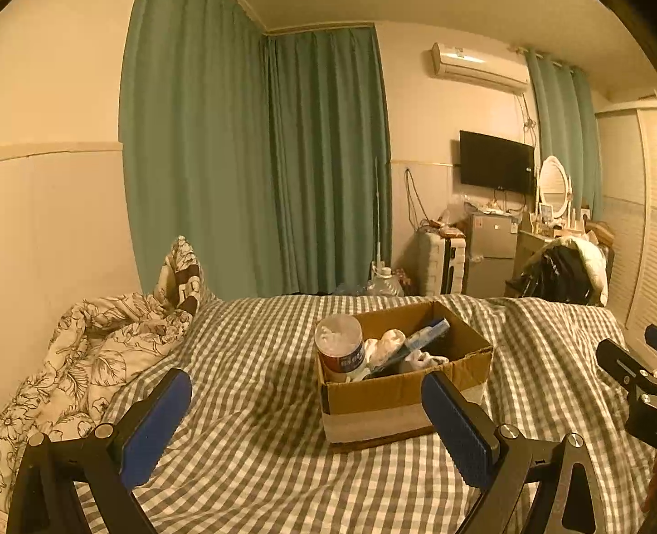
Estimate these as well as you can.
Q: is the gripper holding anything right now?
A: no, the gripper's jaws are open and empty.
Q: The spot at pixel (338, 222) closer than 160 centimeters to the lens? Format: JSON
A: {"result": false}
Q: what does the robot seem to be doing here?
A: sorting items in a box
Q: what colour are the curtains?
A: green
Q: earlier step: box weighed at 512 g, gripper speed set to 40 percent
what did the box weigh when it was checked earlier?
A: it weighed 512 g.
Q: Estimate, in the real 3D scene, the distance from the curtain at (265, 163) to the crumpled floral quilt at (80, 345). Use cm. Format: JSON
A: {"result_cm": 189.3}
